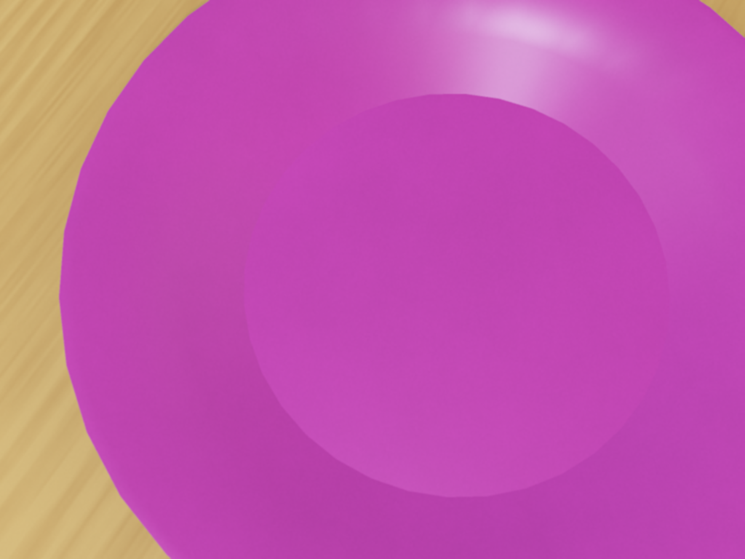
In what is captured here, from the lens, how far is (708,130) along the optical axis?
26.2 cm

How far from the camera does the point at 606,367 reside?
0.252 metres

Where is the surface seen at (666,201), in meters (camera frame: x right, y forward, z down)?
(0.072, 0.263, -0.019)

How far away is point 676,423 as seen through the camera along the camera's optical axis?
0.243 m

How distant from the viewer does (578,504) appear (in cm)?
23.8

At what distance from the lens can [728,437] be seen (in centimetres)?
23.7

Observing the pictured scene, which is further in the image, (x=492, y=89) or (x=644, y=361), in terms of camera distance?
(x=492, y=89)

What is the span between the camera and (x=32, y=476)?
0.247m

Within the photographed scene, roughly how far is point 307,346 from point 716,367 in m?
0.094

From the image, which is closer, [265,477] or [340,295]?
[265,477]

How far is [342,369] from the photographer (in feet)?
0.824

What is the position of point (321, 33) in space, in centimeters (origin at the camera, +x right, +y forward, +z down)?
(-1.3, 27.0, -6.1)

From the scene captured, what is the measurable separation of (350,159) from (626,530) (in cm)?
11.0

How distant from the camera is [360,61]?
0.272m

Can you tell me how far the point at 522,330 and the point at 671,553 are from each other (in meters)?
0.060

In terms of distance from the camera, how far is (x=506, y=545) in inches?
9.18

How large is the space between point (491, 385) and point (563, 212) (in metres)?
0.048

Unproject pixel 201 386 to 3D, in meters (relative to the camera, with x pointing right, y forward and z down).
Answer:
(-0.038, 0.243, 0.024)

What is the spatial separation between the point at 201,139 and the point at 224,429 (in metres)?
0.071

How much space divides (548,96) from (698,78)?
0.119ft

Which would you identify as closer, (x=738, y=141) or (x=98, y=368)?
(x=98, y=368)
